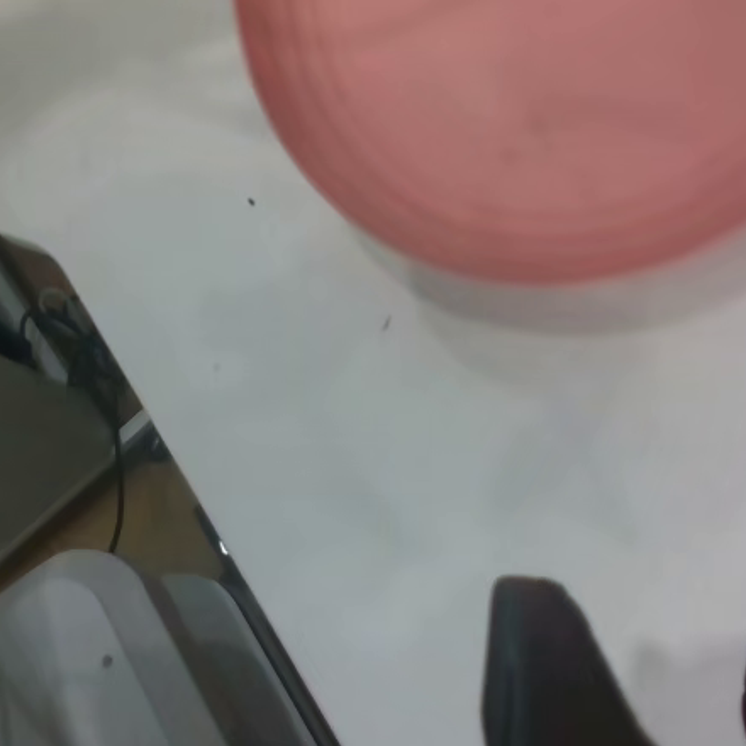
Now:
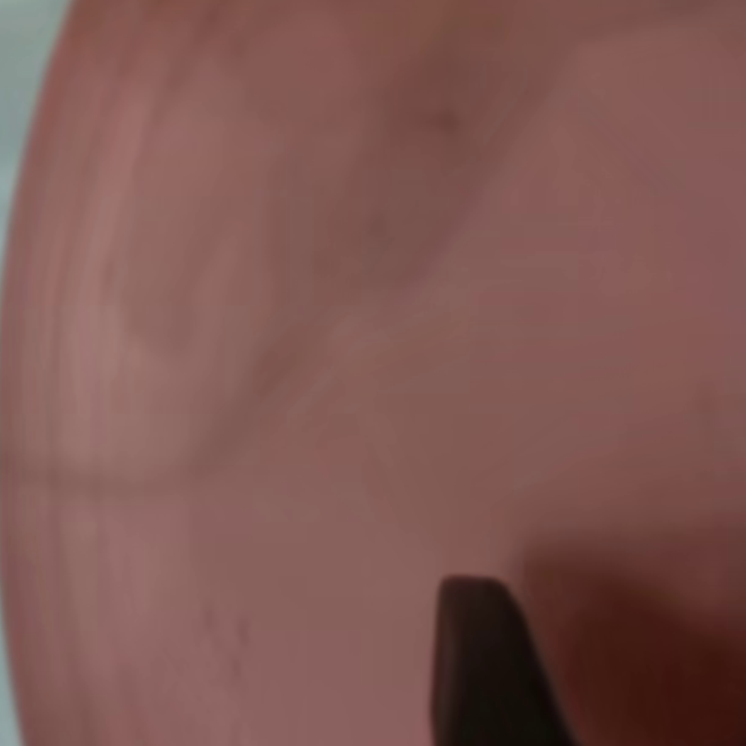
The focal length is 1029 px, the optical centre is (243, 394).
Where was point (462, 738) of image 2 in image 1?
on the gripper
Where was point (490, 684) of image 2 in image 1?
on the gripper
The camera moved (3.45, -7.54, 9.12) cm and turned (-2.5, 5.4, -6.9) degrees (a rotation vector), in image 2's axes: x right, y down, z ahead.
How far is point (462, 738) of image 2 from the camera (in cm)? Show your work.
Same point in image 1: it moves with the camera, so can't triangulate
Depth by eye ≈ 9.0 cm
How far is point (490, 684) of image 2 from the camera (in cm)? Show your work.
Same point in image 1: it moves with the camera, so can't triangulate
Depth by eye ≈ 9.8 cm
